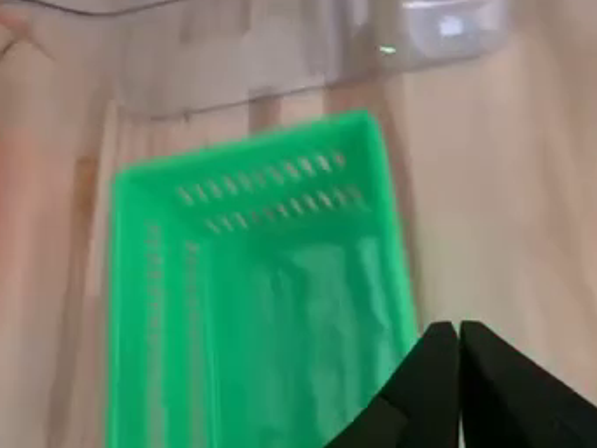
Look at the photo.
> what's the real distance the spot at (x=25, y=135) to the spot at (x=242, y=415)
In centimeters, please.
22 cm
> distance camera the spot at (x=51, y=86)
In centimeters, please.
37 cm
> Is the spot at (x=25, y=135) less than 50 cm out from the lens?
yes
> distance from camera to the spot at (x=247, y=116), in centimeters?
32 cm
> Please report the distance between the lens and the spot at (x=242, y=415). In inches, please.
10 in
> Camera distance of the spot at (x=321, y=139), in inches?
9 in
